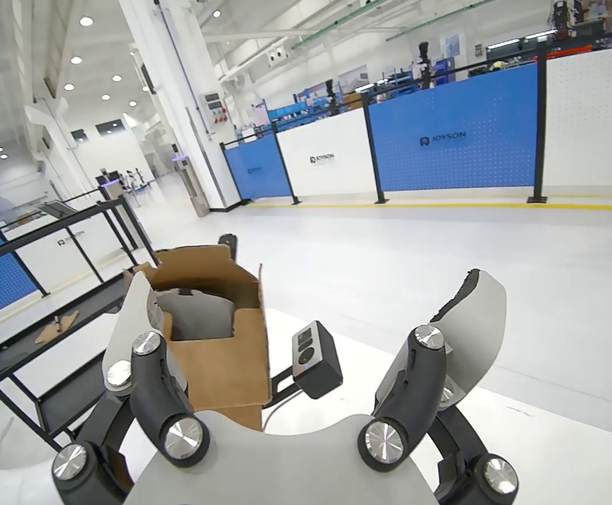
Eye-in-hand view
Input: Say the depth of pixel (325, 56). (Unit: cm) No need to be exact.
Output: Roughly 526 centimetres from the viewpoint.
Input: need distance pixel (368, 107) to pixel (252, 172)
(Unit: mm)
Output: Estimated: 2106 millimetres.
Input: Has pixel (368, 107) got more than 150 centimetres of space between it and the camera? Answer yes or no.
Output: yes
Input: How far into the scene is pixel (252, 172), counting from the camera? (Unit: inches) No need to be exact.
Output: The camera is 171 inches from pixel (252, 172).
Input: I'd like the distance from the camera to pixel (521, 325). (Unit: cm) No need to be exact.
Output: Looks like 133 centimetres.
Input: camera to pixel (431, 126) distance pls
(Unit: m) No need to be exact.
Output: Its depth is about 2.64 metres.
